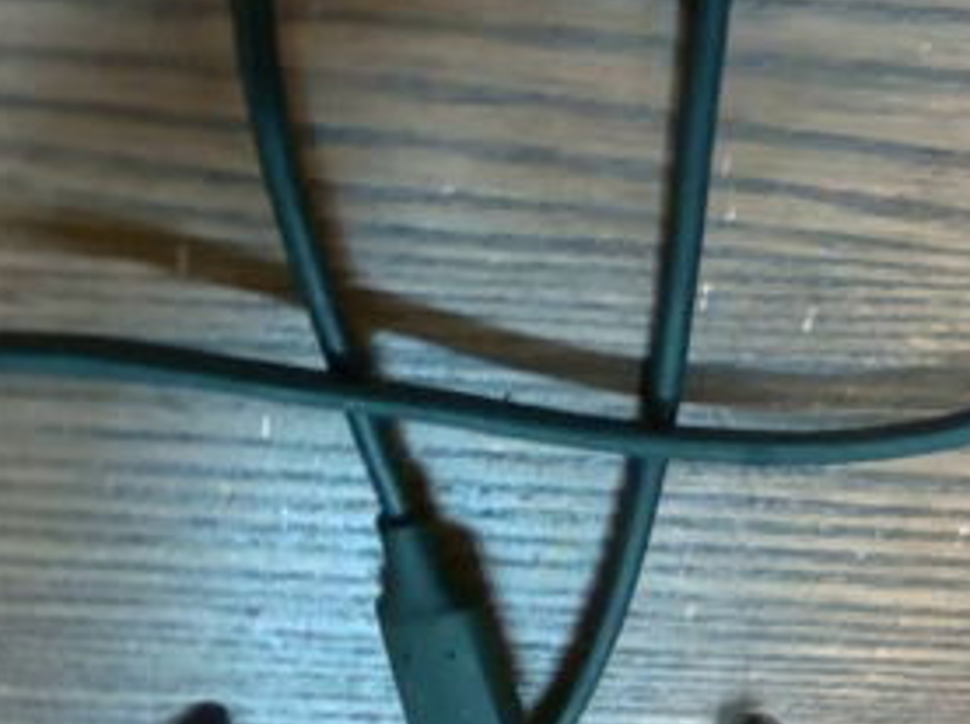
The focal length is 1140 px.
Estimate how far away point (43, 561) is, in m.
0.141
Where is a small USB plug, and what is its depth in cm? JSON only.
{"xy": [439, 638], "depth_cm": 14.0}
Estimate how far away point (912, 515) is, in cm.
14.4
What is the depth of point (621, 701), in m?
0.155
